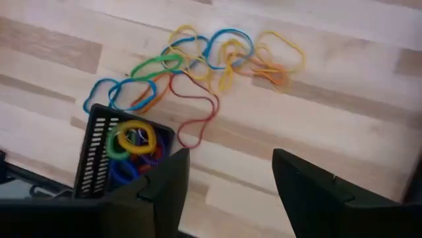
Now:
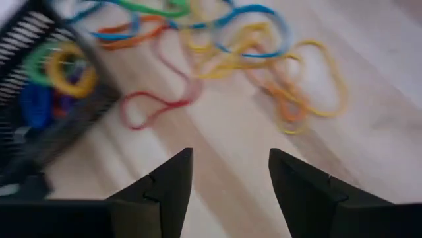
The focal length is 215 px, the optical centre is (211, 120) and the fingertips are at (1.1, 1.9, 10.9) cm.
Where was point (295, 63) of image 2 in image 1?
[263, 50]
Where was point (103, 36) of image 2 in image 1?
[136, 107]
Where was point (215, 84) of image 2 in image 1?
[226, 91]
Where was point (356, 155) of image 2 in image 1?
[328, 79]
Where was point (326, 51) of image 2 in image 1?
[276, 33]
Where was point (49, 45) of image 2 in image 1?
[111, 131]
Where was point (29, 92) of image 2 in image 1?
[114, 168]
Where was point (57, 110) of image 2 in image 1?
[142, 166]
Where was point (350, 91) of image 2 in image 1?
[302, 47]
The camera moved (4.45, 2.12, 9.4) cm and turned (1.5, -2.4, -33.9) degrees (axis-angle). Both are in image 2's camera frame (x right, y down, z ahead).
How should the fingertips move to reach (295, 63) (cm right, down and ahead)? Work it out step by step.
In image 1: (263, 50)
Lens distortion: small
With the camera's turn undone = (263, 50) rotated by (-1.5, 2.4, 33.9) degrees = (301, 99)
Shift in y = 99 − 63 = 36 px
Pixels from centre = 99 − 120 = -21 px
Depth = (focal length × move down − pixels from centre × move ahead) / shift = (215 × 2.12 − (-21) × 9.4) / 36 = (455.8 − (-197.4)) / 36 = 653.2 / 36 = 18.1 cm
Right of the camera = (x − centre x) × depth / focal length = (295 − 211) × 18.1 / 215 = 7.1 cm
Down from the camera = (y − centre y) × depth / focal length = (63 − 120) × 18.1 / 215 = -4.8 cm
From the fingertips = (right, down, depth) − fingertips = (7.1, -4.8, 18.1) − (1.1, 1.9, 10.9) = (6.0, -6.7, 7.2) cm
Between the fingers? no
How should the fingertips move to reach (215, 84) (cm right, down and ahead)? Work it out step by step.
In image 1: (226, 91)
Lens distortion: small
With the camera's turn undone = (226, 91) rotated by (-1.5, 2.4, 33.9) degrees = (247, 112)
Shift in x = 247 − 215 = 32 px
Pixels from centre = 247 − 211 = 36 px
Depth = (focal length × move right − pixels from centre × move ahead) / shift = (215 × 4.45 − 36 × 9.4) / 32 = (956.75 − 338.4) / 32 = 618.35 / 32 = 19.3 cm
Right of the camera = (x − centre x) × depth / focal length = (215 − 211) × 19.3 / 215 = 0.4 cm
Down from the camera = (y − centre y) × depth / focal length = (84 − 120) × 19.3 / 215 = -3.2 cm
From the fingertips = (right, down, depth) − fingertips = (0.4, -3.2, 19.3) − (1.1, 1.9, 10.9) = (-0.7, -5.1, 8.4) cm
Between the fingers? no
